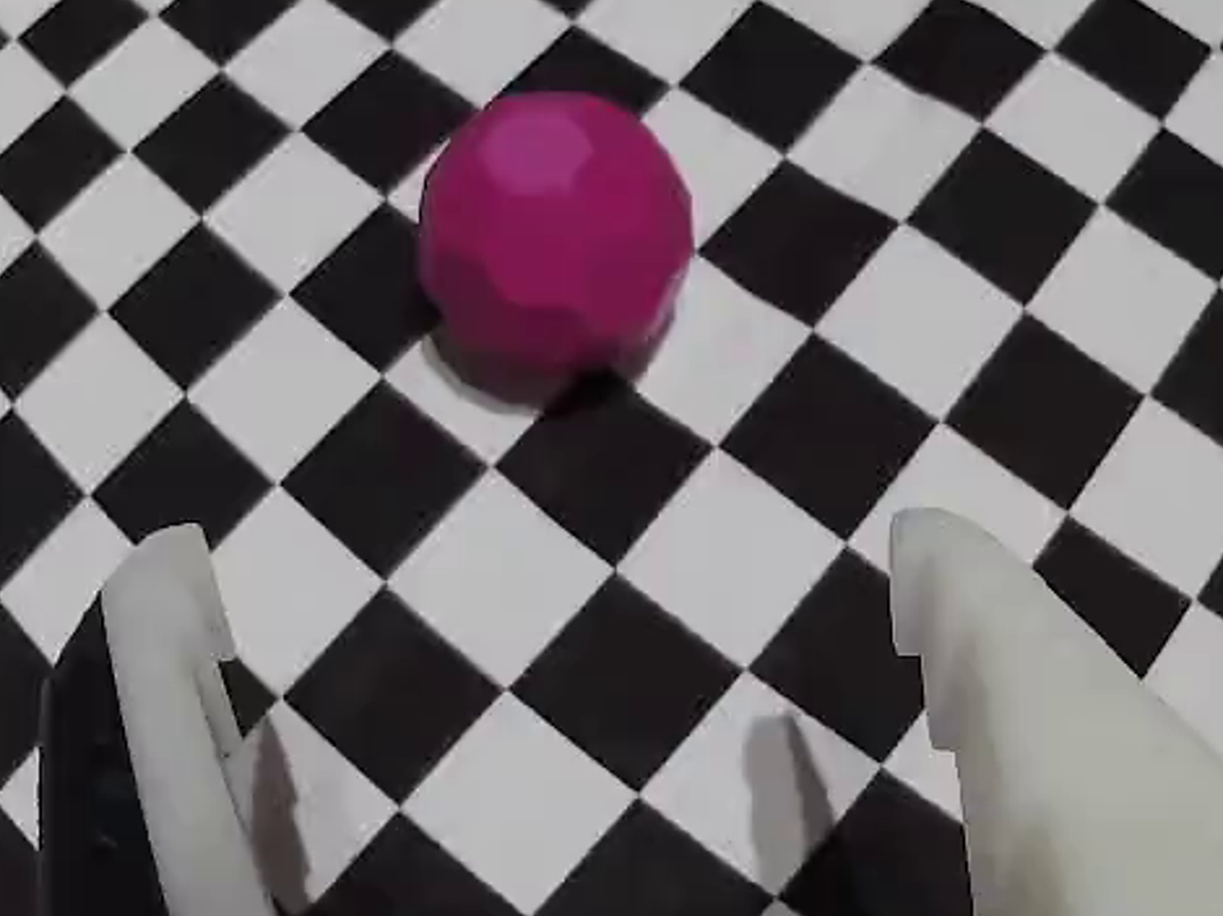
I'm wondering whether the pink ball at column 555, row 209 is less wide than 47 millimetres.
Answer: Yes
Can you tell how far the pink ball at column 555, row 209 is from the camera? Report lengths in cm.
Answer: It's roughly 15.7 centimetres from the lens.
